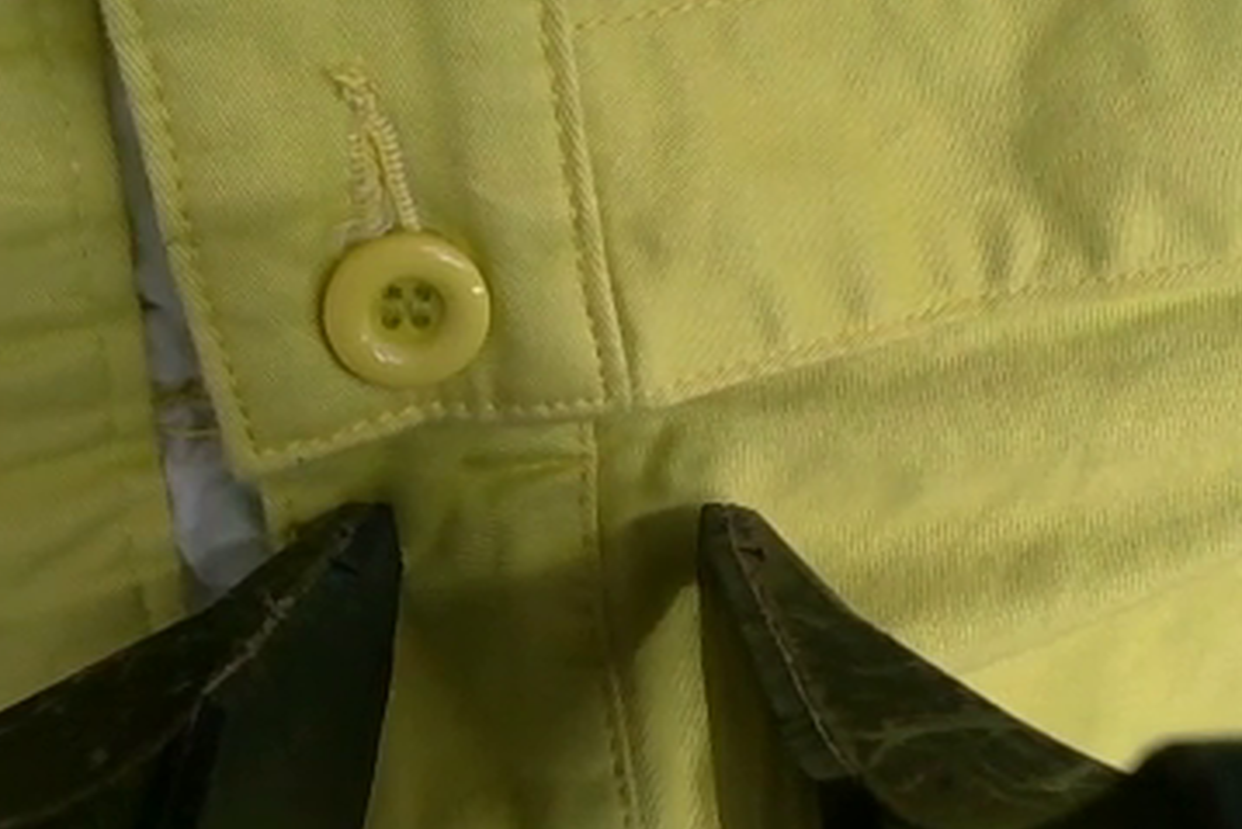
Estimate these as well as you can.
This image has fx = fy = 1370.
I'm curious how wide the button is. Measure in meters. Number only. 0.015
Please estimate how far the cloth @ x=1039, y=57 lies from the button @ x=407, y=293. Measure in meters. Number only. 0.072
